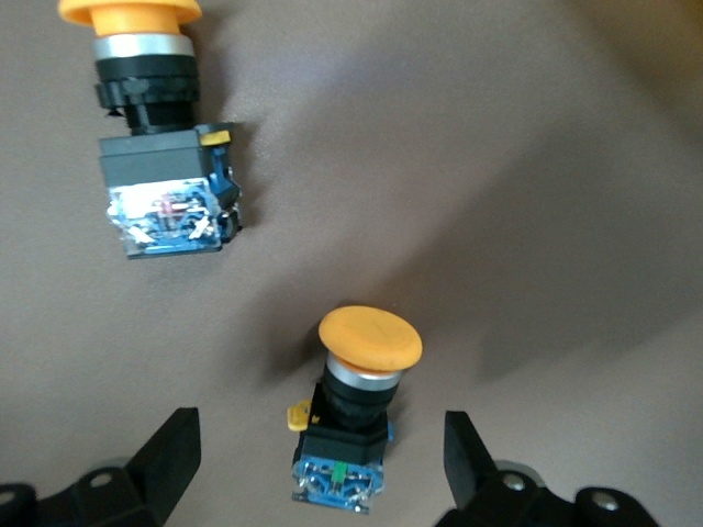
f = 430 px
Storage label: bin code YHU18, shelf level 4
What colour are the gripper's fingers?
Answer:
They are black
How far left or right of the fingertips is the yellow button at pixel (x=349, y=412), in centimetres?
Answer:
I'd say 0.9 cm right.
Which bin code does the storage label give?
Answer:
The label gives the bin code YHU18.
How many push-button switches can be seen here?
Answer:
Two push-button switches
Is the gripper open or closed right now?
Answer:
The gripper is open, with a wide gap between its two fingers.
